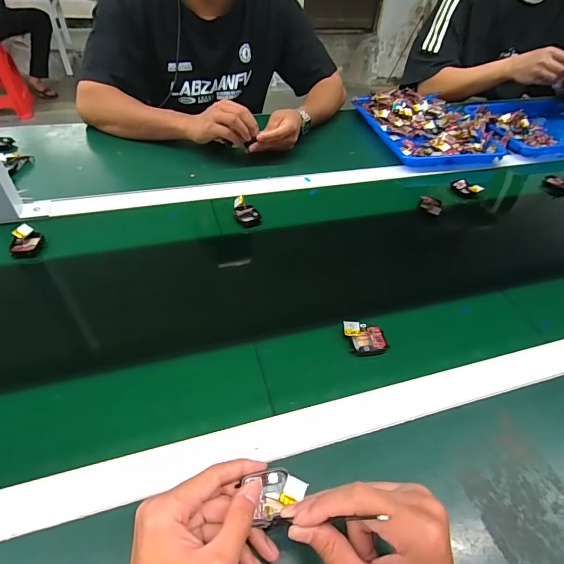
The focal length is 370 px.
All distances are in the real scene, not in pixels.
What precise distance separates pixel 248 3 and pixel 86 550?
973 mm

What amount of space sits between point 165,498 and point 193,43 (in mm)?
879

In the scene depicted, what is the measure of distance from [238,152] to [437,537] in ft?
2.33

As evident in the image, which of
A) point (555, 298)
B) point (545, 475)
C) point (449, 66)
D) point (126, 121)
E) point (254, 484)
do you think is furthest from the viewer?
point (449, 66)

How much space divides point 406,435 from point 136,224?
491 millimetres

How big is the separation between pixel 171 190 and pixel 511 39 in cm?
109.5

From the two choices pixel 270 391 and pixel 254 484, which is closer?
pixel 254 484

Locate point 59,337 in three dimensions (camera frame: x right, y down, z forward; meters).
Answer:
(-0.446, 0.112, 0.747)

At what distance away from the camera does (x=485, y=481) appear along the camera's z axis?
35.8 cm

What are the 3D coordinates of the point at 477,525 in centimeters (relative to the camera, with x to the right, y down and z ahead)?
(17.5, 21.8, 33.3)

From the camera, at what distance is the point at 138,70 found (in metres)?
0.81

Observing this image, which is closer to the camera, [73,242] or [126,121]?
[73,242]

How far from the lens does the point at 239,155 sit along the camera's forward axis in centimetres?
76.1

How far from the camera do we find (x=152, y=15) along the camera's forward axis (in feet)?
2.51

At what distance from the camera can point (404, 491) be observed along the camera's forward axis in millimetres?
266

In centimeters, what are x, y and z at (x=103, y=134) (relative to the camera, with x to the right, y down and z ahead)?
(-37.3, -30.9, 77.7)

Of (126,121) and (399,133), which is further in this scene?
(399,133)

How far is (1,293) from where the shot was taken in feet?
2.03

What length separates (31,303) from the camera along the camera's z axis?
0.67 metres

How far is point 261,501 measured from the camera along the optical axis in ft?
0.99

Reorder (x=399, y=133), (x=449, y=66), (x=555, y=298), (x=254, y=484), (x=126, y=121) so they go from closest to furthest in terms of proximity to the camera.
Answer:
(x=254, y=484)
(x=555, y=298)
(x=126, y=121)
(x=399, y=133)
(x=449, y=66)

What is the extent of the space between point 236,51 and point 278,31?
107 mm

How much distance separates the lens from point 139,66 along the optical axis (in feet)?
2.64
